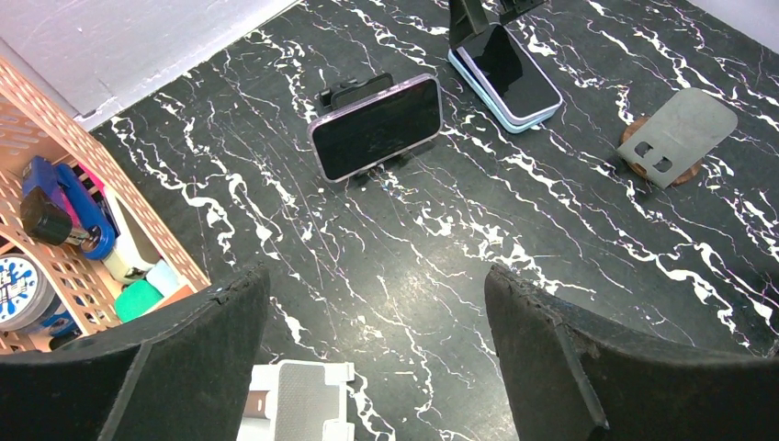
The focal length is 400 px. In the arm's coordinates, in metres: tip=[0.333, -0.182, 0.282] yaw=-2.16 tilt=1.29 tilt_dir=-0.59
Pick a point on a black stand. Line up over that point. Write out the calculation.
Black stand: pixel (354, 89)
Spot straight below the gripper: (372, 349)
Error right in the image ≈ -0.022 m
Error up in the image ≈ 0.237 m
Image right, in the arm's axes = (cos(yaw), sin(yaw)) = (cos(-2.16), sin(-2.16)) = (-0.556, -0.831)
Image up, in the arm's axes = (-sin(yaw), cos(yaw)) = (0.831, -0.556)
Move = error right × image right + error up × image up = -0.022 × (-0.556, -0.831) + 0.237 × (0.831, -0.556) = (0.209, -0.113) m
Target = tip + move = (0.333, -0.182) + (0.209, -0.113) = (0.542, -0.295) m
Distance to move = √(0.209² + (-0.113)²) = 0.238 m
Lined up before the move (within 0.02 m)? 0.238 ≥ 0.02, so no
